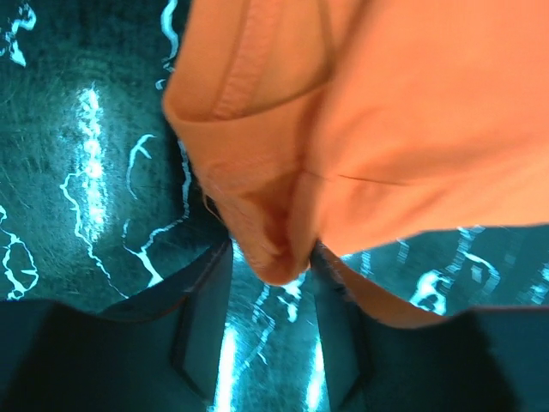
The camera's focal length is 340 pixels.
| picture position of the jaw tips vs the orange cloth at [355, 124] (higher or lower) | lower |
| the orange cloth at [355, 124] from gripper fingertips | 6.5 cm |
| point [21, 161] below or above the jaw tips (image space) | above |
